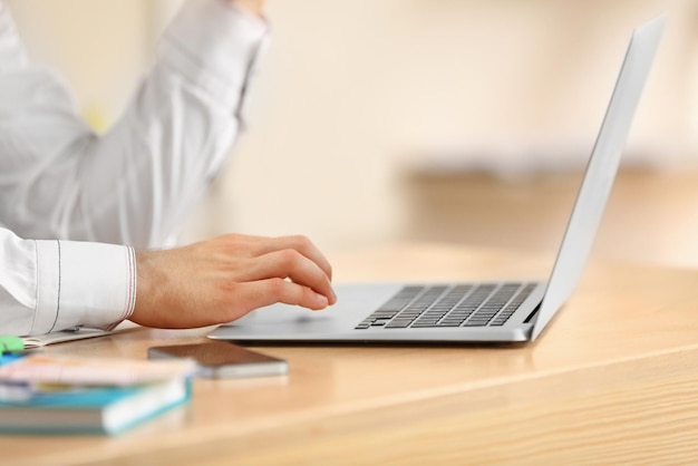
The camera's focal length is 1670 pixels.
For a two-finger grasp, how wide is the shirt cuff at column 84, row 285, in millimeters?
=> About 68 millimeters, judging by the image.
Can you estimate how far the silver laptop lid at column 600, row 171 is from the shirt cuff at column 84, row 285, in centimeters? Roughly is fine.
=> Around 37 centimeters.
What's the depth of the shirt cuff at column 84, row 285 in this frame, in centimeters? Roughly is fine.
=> It's roughly 112 centimeters from the lens.
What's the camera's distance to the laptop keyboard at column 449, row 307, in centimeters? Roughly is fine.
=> That's 120 centimeters.
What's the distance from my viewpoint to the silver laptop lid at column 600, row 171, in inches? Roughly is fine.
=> Roughly 46 inches.
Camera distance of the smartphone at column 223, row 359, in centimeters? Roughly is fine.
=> Approximately 101 centimeters.
